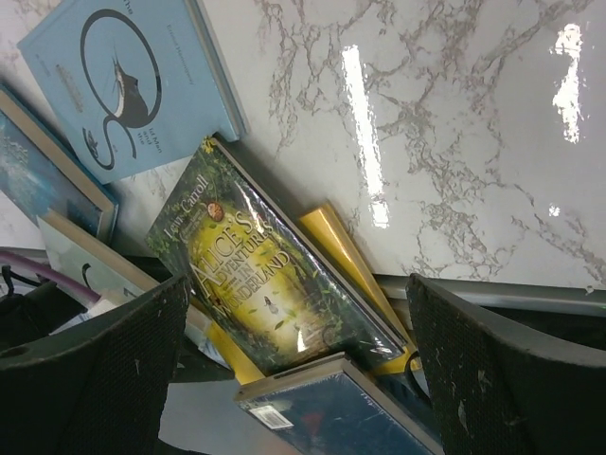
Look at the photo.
How far sideways must you move the gripper to be aligned with the dark green-gold book at column 272, row 291? (Unit: inches) 0.8in to the left
Are my finger tips less than 10in off from the teal book at column 43, row 179? no
how much to nudge the hand left or right for the light blue book at column 129, row 73
(Unit: inches) 5.4in to the left
What is the depth gap between the gripper fingertips and the light blue book at column 129, row 73, along the approach direction only? (Unit: inches) about 8.3in
How far forward, along the gripper's axis, is the dark green-gold book at column 272, row 291 from the tips of the jaws? (Unit: inches) about 3.0in
